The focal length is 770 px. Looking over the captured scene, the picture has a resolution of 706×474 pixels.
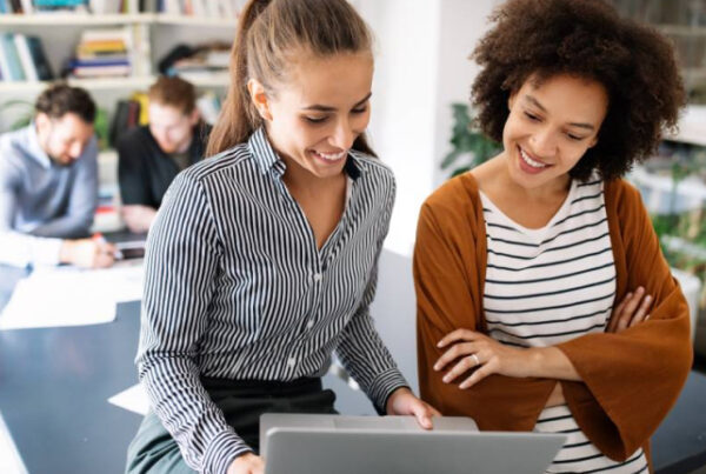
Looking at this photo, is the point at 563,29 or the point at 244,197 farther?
the point at 563,29

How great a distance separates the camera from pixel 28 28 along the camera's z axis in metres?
4.34

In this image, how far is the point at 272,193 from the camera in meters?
1.29

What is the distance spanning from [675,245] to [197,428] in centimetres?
305

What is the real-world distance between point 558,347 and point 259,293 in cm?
59

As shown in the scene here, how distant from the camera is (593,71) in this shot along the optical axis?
144cm

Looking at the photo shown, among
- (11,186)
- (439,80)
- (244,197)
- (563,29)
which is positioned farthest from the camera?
(439,80)

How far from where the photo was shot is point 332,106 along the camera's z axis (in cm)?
116

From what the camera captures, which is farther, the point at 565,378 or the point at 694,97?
the point at 694,97

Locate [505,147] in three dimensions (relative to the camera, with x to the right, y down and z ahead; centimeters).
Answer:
(30, -18, 153)

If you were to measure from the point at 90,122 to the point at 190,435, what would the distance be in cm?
225

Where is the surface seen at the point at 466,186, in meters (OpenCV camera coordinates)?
(0.22, -0.10, 1.53)

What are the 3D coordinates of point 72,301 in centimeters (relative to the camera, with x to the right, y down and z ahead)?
(-87, 20, 239)

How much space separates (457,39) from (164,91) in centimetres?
205

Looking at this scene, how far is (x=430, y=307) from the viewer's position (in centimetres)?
147

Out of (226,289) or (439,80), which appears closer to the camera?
(226,289)

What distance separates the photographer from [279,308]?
129 centimetres

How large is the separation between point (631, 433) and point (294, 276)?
2.37 ft

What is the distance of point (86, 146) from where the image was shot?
3.35m

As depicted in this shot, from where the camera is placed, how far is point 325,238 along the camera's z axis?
1.36m

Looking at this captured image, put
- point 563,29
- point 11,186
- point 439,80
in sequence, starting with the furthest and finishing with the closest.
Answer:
point 439,80
point 11,186
point 563,29

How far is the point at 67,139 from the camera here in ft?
10.3

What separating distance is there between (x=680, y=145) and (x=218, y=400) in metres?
4.12
